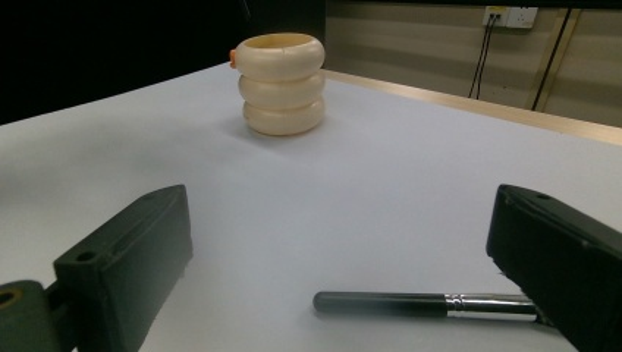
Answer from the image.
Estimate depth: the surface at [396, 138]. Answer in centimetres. about 36.0 centimetres
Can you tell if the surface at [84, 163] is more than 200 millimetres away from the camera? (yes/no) yes
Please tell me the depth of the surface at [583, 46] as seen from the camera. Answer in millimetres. about 1132 millimetres
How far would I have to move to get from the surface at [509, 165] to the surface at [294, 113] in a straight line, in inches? about 8.9 inches
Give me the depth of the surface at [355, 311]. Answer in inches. about 7.3 inches
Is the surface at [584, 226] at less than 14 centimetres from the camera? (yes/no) yes
